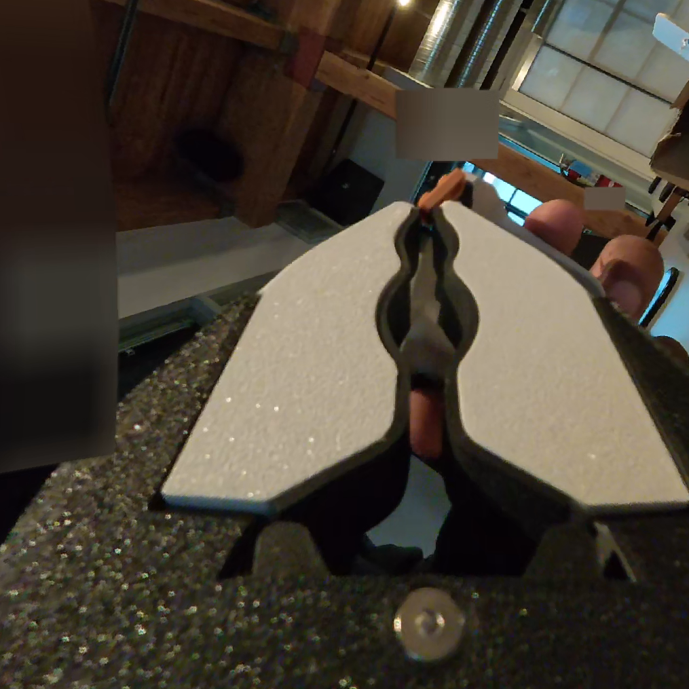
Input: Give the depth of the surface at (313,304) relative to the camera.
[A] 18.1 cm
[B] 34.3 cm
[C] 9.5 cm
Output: C
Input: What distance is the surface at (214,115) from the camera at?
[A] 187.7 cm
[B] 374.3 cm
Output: B
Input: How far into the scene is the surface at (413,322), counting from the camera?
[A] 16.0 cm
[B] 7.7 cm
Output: A
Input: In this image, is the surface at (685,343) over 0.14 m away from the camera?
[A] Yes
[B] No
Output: A
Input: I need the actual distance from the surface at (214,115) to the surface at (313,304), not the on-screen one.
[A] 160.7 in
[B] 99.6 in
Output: A
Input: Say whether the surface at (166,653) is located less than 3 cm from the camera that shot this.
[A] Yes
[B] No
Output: B
